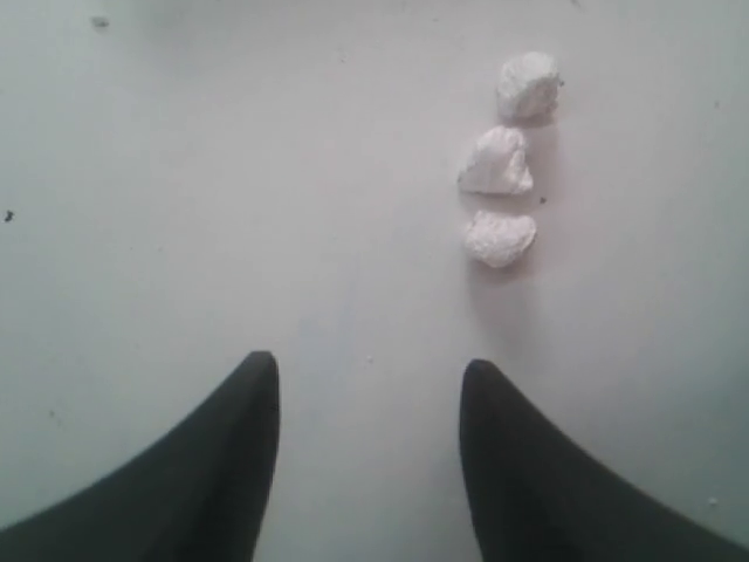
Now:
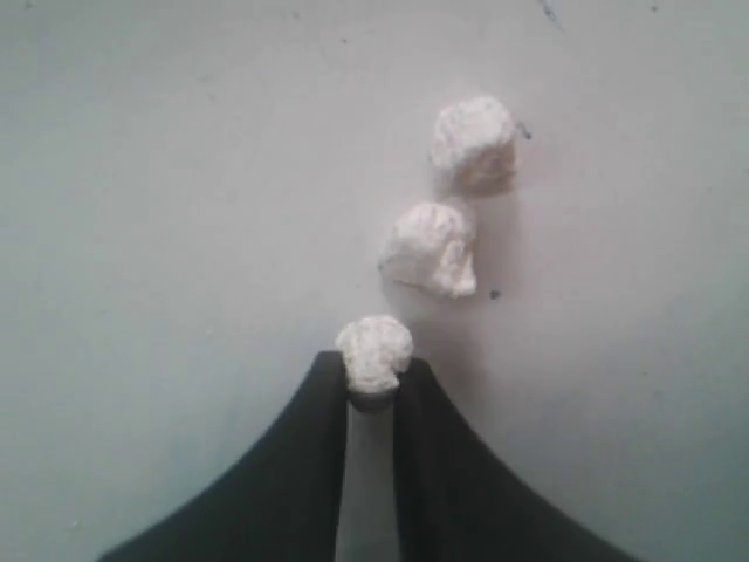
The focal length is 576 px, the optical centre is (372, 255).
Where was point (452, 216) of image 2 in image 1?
[516, 133]
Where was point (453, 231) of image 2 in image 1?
[518, 143]
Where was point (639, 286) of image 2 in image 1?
[648, 190]
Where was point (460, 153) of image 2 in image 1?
[523, 86]
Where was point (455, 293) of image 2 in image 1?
[519, 187]
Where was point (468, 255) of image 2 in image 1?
[526, 165]
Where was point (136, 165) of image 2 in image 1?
[284, 108]
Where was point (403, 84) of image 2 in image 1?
[475, 47]
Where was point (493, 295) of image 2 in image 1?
[542, 201]
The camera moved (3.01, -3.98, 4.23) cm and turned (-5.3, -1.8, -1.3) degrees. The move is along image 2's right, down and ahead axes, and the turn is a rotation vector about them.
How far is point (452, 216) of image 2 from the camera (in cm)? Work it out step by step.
Match in image 1: (516, 133)
Lens distortion: small
With the camera's turn undone = (516, 133) rotated by (5.3, 1.8, 1.3) degrees = (543, 78)
Shift in y = 78 − 216 = -138 px
Pixels from centre = 78 − 255 = -177 px
Depth = (focal length × move down − pixels from centre × move ahead) / shift = (576 × (-3.98) − (-177) × 4.23) / (-138) = (-2292.48 − (-748.71)) / (-138) = -1543.77 / (-138) = 11.2 cm
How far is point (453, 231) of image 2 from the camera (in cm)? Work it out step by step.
Match in image 1: (518, 143)
Lens distortion: small
With the camera's turn undone = (518, 143) rotated by (5.3, 1.8, 1.3) degrees = (544, 89)
Shift in y = 89 − 231 = -142 px
Pixels from centre = 89 − 255 = -166 px
Depth = (focal length × move down − pixels from centre × move ahead) / shift = (576 × (-3.98) − (-166) × 4.23) / (-142) = (-2292.48 − (-702.18)) / (-142) = -1590.3 / (-142) = 11.2 cm
